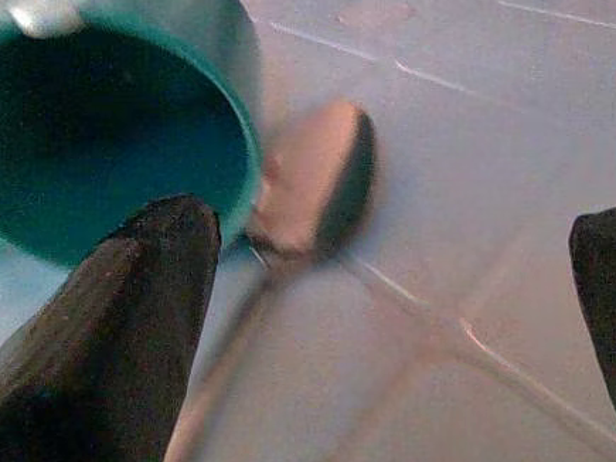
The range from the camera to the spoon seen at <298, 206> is 17.1cm.
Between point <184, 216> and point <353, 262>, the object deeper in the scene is point <353, 262>.
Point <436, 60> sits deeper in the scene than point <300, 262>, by 10.4cm.
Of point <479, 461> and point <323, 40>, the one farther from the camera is point <323, 40>.
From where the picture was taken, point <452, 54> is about 28.3cm away.
